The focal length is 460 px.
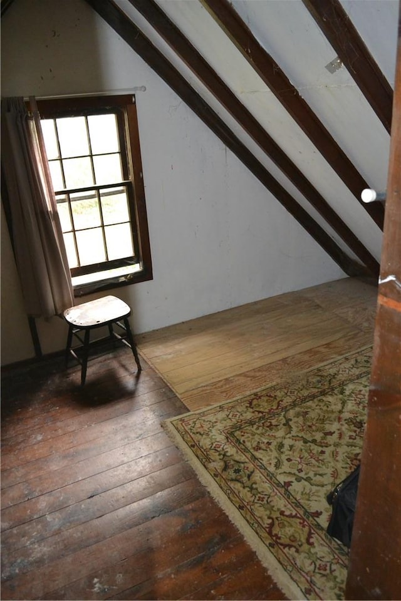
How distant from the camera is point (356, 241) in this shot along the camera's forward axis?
421 centimetres

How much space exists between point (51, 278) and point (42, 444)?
1.16m

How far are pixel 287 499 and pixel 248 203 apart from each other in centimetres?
264

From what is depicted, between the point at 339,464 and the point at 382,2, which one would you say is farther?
the point at 339,464

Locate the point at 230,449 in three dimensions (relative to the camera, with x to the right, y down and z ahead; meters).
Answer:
(0.17, 0.84, 2.61)

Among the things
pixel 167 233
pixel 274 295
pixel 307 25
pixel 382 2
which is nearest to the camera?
pixel 382 2

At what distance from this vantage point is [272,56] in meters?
2.56

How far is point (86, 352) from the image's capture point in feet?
10.6

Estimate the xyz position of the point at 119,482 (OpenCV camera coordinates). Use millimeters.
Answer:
(-428, 964, 2451)

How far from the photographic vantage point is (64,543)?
6.98 feet

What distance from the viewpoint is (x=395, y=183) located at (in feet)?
4.03

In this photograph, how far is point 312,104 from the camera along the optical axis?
2.72 metres

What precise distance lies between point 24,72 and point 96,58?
51cm

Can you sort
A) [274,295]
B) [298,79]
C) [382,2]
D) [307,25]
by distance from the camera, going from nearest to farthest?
[382,2]
[307,25]
[298,79]
[274,295]

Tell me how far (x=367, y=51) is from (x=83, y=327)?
7.41 feet

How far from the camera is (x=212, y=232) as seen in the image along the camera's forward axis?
13.4 ft

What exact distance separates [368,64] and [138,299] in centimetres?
245

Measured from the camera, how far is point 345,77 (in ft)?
7.47

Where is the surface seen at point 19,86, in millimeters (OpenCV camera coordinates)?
(-1175, -1391, 3020)

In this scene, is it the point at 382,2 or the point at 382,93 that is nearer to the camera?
the point at 382,2

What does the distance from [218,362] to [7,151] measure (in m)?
2.06

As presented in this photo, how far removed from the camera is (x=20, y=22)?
292cm
